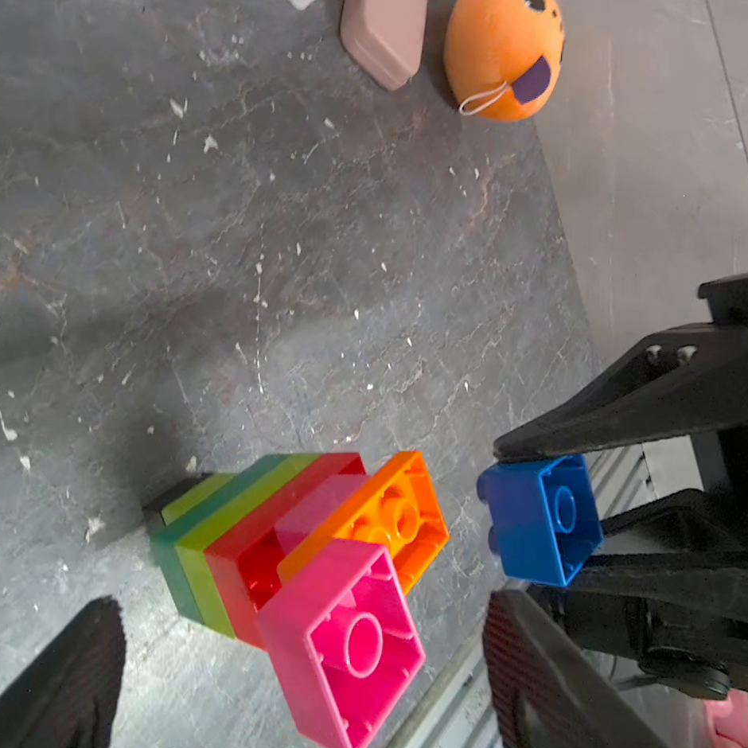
Operator: the pink block seen at <336, 626>, width
Options: 1.4 in | 2.5 in
Robot: 1.4 in
Operator: Tell me the distance between the camera and the pink block seen at <336, 626>.
Options: 3.4 in | 6.7 in | 2.4 in | 4.8 in
Robot: 4.8 in
